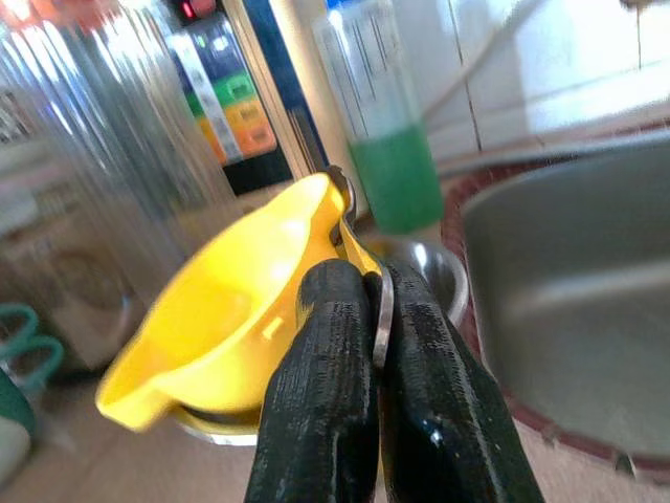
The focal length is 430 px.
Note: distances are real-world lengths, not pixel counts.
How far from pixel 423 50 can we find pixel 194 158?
28.5cm

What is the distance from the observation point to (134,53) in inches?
9.93

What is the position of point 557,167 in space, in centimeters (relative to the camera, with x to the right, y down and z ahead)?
(19.8, -7.6, 38.0)

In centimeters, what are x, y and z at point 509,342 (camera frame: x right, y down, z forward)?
(15.2, 8.1, 37.5)

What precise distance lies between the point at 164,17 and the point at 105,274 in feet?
0.622

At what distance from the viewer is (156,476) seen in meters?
0.190

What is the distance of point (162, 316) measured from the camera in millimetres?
220

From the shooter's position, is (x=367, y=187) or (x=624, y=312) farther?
(x=624, y=312)

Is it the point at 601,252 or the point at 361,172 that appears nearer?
the point at 361,172

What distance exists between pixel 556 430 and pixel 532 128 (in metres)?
0.379

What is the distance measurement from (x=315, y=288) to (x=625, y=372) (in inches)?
13.99

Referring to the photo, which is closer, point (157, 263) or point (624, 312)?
point (157, 263)

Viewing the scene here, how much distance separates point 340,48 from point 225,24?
0.086 m

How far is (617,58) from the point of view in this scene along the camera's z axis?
0.406 metres

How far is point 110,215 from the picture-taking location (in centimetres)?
26.4

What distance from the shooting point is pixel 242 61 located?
0.307 m

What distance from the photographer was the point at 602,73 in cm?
41.4

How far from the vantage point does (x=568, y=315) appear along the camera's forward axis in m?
0.401

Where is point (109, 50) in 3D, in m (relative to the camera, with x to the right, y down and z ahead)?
(-0.132, -0.115, 0.241)

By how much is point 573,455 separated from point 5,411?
0.269 meters

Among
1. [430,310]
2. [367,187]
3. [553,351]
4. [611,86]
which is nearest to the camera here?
[430,310]

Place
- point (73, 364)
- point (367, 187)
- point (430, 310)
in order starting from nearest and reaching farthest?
point (430, 310)
point (73, 364)
point (367, 187)

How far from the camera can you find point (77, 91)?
236mm
